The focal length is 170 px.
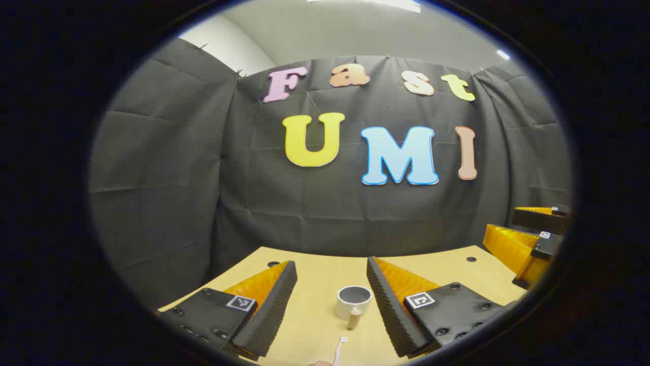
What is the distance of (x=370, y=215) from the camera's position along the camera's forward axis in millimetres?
712

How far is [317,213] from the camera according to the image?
2.531 feet

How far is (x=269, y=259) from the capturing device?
2.123 feet

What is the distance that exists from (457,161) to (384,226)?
55.2cm

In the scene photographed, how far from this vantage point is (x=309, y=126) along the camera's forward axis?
76.6cm

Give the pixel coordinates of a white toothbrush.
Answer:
(337,351)

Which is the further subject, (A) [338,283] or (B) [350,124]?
(B) [350,124]

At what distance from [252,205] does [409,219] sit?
2.648 feet

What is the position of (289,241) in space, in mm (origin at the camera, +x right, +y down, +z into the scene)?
(-184, 327, 787)

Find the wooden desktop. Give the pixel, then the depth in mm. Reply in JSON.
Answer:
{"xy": [315, 284], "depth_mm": 470}

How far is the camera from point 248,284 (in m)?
0.08

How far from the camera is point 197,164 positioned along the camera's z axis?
0.71 metres

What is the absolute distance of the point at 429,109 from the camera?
0.64 metres

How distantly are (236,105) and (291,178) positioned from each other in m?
0.69

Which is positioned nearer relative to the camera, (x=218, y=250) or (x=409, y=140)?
(x=409, y=140)

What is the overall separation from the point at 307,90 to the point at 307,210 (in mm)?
737

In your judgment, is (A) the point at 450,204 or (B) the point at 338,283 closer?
(B) the point at 338,283

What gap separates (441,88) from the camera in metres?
0.60

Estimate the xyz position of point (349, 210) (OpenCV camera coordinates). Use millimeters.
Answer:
(112, 127, 748)
